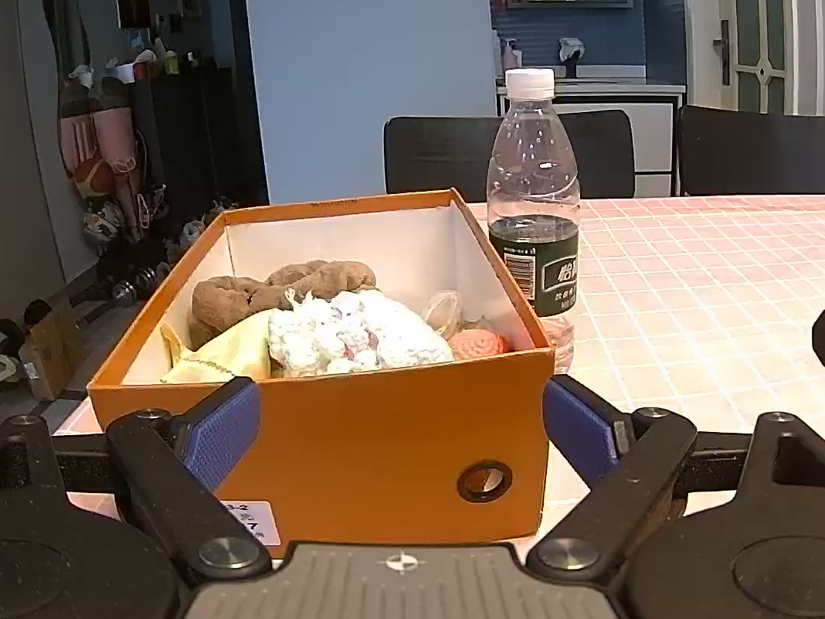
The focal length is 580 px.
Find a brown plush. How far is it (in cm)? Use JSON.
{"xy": [224, 302], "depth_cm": 36.8}
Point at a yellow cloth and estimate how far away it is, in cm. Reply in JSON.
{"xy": [241, 351], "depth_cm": 29.5}
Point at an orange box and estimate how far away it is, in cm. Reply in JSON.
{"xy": [365, 459], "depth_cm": 24.7}
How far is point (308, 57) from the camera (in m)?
2.064
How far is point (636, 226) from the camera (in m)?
0.724
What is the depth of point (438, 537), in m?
0.269
